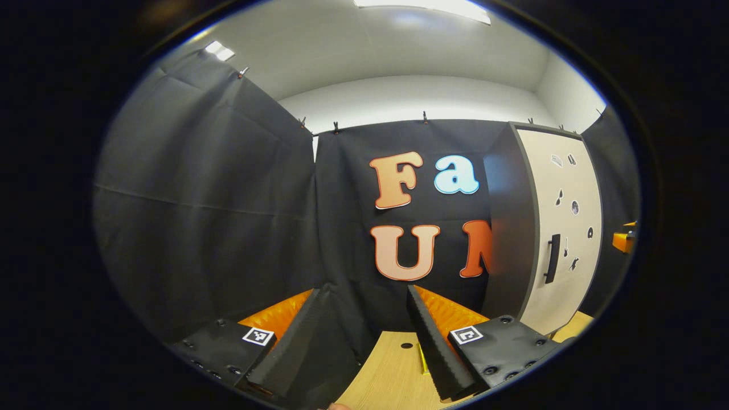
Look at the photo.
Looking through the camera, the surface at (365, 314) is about 0.79 metres away.
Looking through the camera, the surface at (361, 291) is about 0.82 metres away.
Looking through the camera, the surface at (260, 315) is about 0.09 metres away.
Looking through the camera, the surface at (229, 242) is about 0.42 metres away.
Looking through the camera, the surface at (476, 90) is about 1.14 metres away.
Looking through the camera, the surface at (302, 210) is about 0.84 metres away.
